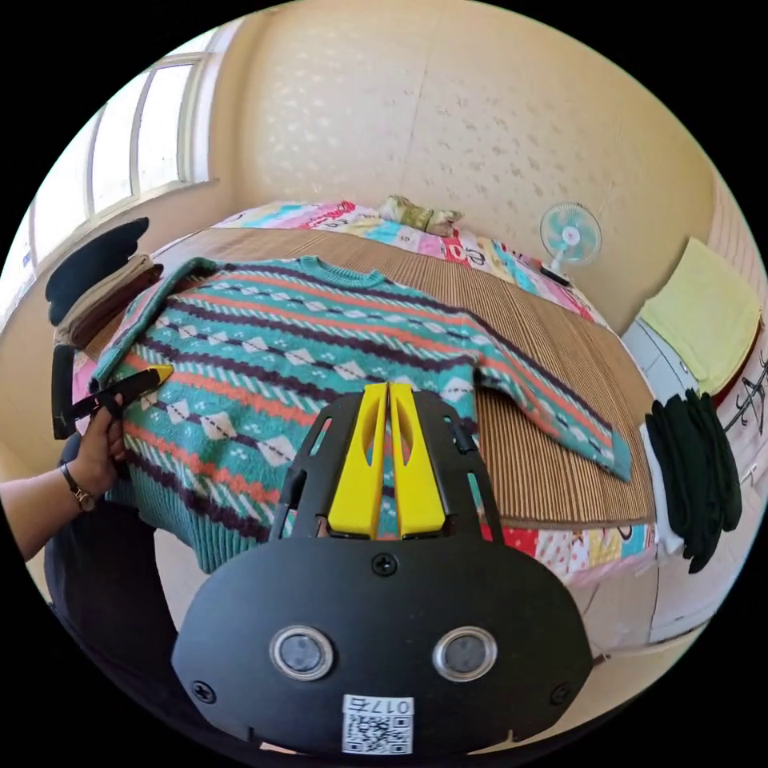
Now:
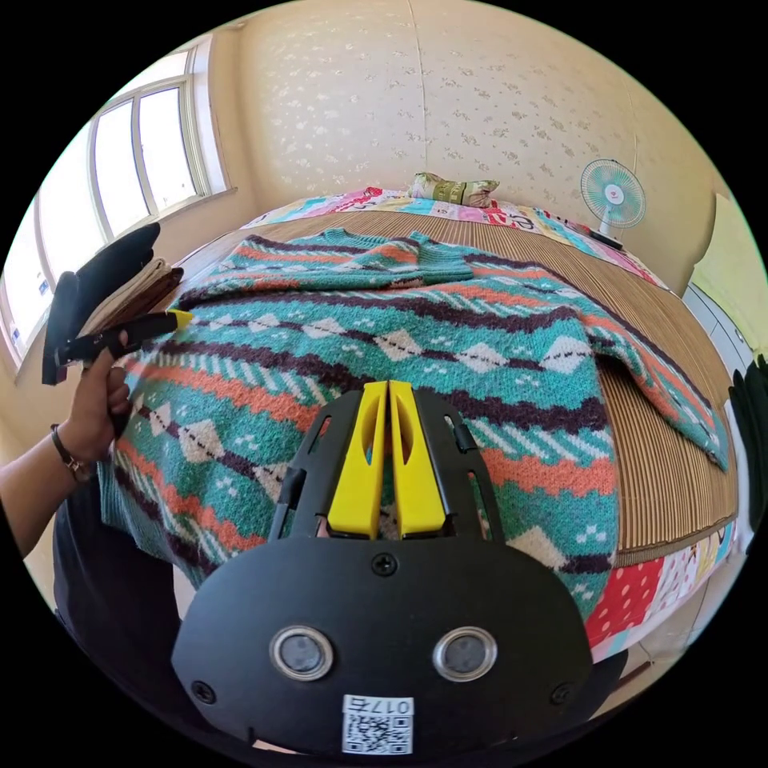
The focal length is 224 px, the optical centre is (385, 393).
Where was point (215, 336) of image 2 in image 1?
[216, 350]
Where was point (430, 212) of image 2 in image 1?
[393, 239]
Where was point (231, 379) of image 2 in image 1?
[237, 386]
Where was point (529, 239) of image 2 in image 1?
[473, 278]
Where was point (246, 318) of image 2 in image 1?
[240, 339]
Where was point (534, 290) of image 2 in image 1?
[453, 336]
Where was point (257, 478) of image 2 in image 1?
[262, 449]
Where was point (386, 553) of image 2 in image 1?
on the gripper
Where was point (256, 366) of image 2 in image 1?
[254, 379]
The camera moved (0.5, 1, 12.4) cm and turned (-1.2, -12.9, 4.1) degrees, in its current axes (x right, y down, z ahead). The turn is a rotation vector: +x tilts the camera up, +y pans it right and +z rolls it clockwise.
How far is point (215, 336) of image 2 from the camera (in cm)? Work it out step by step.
Match in image 1: (216, 350)
Lens distortion: too large to triangulate
Depth ≈ 22.2 cm
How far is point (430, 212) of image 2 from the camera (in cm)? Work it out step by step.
Match in image 1: (393, 239)
Lens distortion: too large to triangulate
Depth ≈ 76.3 cm
